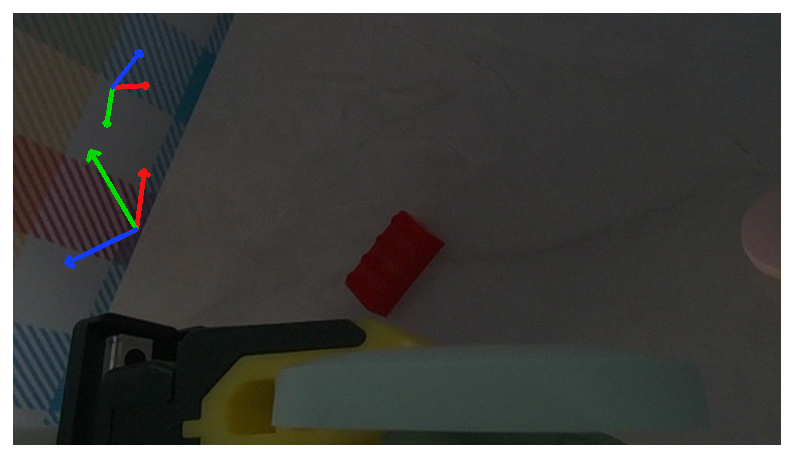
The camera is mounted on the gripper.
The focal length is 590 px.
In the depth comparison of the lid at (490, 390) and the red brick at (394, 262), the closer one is the lid.
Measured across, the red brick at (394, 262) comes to 0.037 m.
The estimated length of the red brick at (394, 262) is 0.065 m.
